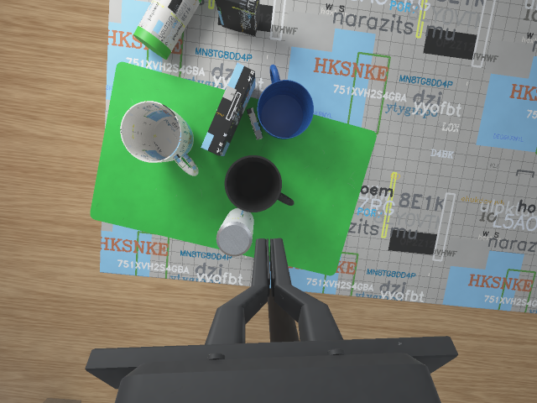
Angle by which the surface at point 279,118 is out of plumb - 90 deg
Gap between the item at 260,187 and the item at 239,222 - 0.5 in
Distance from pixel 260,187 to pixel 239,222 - 5.4 in
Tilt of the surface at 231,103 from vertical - 90 deg
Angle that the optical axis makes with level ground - 82 deg
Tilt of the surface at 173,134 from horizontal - 0 deg
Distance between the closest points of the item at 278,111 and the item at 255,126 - 0.2 in
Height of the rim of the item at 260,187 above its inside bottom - 3.8 in
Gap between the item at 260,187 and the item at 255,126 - 1.4 in
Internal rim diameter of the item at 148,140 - 3.3 in
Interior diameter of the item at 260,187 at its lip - 3.3 in
